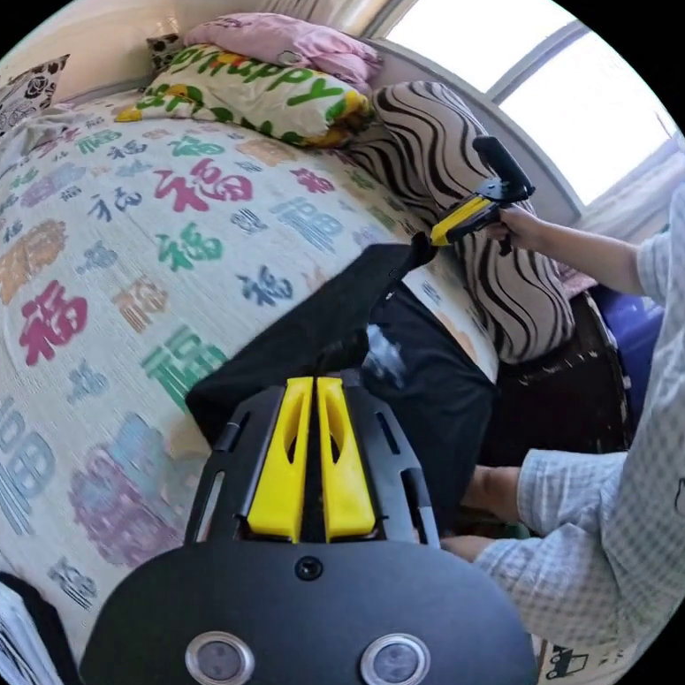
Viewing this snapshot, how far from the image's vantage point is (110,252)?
0.925 ft

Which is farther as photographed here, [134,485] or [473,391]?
[473,391]

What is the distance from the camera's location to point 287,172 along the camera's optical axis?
605mm

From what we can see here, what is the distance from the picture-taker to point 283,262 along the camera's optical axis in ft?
1.43

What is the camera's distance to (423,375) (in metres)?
0.49

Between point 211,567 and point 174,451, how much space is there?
0.27 meters

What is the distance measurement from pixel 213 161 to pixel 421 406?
75.4 centimetres

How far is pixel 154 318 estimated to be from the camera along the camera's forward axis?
0.28 m

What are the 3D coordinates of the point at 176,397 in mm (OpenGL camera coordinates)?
(-206, -64, -258)

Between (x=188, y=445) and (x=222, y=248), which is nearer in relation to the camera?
(x=188, y=445)

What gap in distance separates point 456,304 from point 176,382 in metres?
0.73

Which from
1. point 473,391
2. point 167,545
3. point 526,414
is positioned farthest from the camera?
point 526,414

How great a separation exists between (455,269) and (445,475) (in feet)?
2.27

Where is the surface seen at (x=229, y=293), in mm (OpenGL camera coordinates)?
(-171, 78, -353)

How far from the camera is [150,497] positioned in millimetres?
191

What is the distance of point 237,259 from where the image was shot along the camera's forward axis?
0.39 m

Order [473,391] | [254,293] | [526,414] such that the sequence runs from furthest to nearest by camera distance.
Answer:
[526,414] > [473,391] > [254,293]

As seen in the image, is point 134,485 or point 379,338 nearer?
point 134,485

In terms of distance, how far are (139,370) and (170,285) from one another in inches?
5.44

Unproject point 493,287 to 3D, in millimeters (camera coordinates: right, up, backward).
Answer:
(463, 177, -685)

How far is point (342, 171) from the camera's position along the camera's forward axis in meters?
0.77

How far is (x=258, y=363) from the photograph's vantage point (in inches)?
12.54

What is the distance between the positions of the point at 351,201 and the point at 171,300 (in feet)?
1.93
